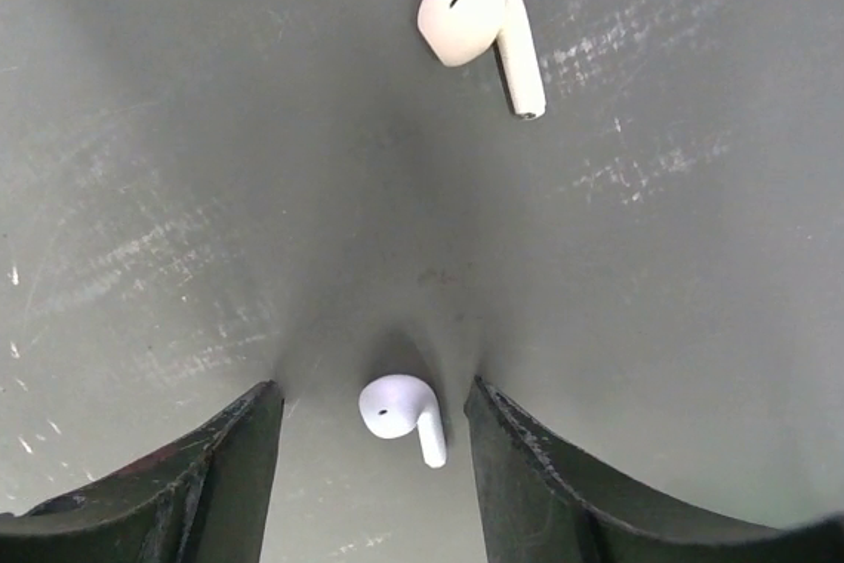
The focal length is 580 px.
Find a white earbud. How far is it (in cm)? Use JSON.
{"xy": [400, 412], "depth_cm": 14.7}
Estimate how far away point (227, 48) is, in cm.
11.4
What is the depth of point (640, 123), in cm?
11.7
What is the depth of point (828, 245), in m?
0.13
